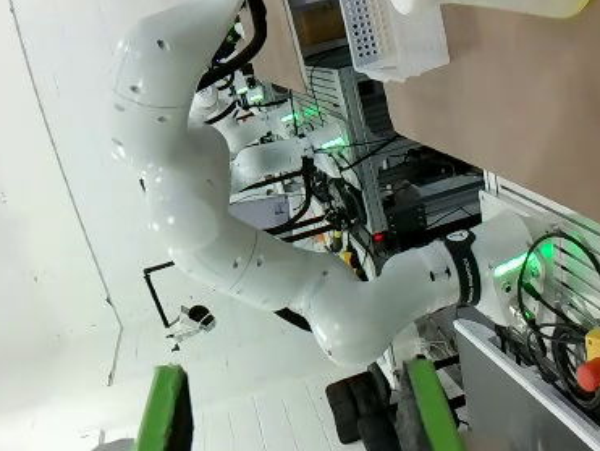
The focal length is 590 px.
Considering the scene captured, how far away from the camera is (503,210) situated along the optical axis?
3.291 ft

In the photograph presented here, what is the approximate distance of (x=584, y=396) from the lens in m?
0.847

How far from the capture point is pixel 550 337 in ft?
2.905

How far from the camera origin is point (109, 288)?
15.863ft

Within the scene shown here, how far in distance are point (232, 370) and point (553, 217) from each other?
3752 mm

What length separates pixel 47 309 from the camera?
15.497 feet

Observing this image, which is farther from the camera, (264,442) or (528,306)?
(264,442)

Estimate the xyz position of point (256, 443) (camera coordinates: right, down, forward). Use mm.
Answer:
(-270, 1396, 3574)

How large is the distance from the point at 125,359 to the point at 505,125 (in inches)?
186.72

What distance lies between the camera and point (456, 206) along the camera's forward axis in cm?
230.4

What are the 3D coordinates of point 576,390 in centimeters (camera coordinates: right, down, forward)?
(46.1, 26.9, 87.3)

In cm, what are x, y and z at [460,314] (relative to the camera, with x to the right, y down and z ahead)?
(36.4, 20.0, 128.9)

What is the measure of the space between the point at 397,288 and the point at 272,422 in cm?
313.7

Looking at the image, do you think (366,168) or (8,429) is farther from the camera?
(8,429)

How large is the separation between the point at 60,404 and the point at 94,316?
88.3cm

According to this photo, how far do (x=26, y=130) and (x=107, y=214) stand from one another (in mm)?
959

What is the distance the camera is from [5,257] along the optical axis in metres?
4.440

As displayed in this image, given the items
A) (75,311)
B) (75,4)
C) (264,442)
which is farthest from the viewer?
(75,311)

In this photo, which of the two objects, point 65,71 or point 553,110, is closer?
point 553,110

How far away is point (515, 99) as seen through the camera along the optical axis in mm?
625

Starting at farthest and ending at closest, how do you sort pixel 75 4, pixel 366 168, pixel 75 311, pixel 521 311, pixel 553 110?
pixel 75 311 → pixel 75 4 → pixel 366 168 → pixel 521 311 → pixel 553 110

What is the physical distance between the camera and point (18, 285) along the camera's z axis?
14.961 ft

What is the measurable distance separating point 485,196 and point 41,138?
3.987 meters
